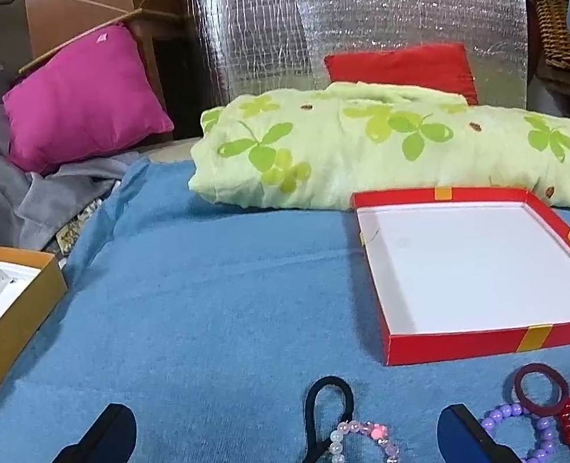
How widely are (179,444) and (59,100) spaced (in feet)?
2.525

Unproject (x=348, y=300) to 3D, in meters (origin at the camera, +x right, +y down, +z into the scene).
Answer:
(0.059, 0.063, 0.322)

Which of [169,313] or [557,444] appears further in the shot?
[169,313]

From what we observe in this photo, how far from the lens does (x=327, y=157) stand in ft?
1.530

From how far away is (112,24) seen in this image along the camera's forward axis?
0.739 meters

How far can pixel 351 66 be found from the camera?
0.933 meters

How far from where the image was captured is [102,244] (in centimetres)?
51.9

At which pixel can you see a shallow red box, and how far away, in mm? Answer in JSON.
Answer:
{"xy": [510, 338], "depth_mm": 223}

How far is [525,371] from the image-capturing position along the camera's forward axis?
208mm

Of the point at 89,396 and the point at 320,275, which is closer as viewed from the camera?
the point at 89,396

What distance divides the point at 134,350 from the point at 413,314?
0.257 m

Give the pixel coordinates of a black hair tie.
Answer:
(324, 411)

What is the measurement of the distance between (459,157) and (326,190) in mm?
190

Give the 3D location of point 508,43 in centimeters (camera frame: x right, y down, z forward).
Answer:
(65.5, -61.3, 81.5)

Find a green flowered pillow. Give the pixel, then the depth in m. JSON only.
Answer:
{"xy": [401, 151], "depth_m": 0.456}

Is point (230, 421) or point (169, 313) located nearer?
point (230, 421)

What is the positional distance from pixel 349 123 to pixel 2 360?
1.749 feet

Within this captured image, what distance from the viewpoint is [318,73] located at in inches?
39.64

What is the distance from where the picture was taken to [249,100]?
607 millimetres

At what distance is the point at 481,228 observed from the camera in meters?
0.393
